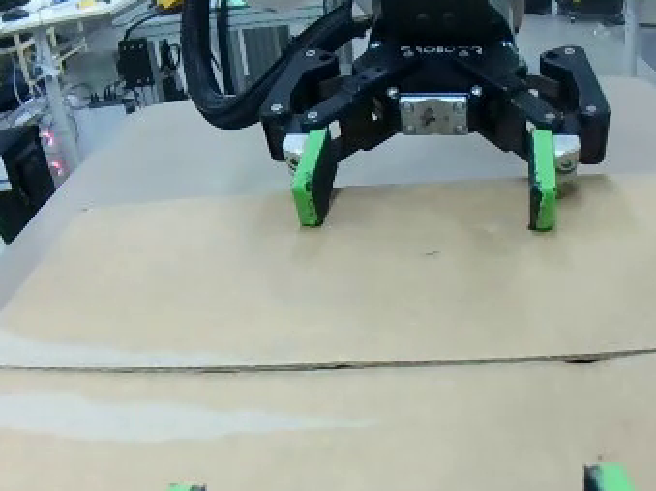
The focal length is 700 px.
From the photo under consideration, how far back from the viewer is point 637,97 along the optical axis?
2.238 feet

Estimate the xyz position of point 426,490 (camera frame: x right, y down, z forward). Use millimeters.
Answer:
(25, 62, 170)

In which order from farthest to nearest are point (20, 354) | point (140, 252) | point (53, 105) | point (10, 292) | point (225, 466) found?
point (53, 105)
point (10, 292)
point (140, 252)
point (20, 354)
point (225, 466)

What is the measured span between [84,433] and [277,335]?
0.073m

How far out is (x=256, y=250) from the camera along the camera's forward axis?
0.942 ft

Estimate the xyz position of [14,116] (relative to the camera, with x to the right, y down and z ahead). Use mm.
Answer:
(-1117, -469, 2314)

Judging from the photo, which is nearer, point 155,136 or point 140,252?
point 140,252

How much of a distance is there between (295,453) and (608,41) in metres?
4.076

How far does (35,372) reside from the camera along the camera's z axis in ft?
0.774

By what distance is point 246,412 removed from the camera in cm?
20.5

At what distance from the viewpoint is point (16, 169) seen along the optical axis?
6.483ft

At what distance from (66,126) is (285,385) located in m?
2.257

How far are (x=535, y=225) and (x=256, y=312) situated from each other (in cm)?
11.4

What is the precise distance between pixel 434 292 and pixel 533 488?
0.092 metres

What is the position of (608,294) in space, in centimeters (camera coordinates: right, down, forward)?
(9.8, 1.6, 23.1)

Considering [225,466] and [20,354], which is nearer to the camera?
[225,466]

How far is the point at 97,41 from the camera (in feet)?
7.039

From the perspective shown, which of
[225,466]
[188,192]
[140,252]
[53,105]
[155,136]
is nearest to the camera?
[225,466]

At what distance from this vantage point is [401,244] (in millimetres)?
275

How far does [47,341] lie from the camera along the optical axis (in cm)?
25.2

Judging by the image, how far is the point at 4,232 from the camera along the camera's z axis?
2.011 metres

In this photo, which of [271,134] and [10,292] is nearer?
[271,134]
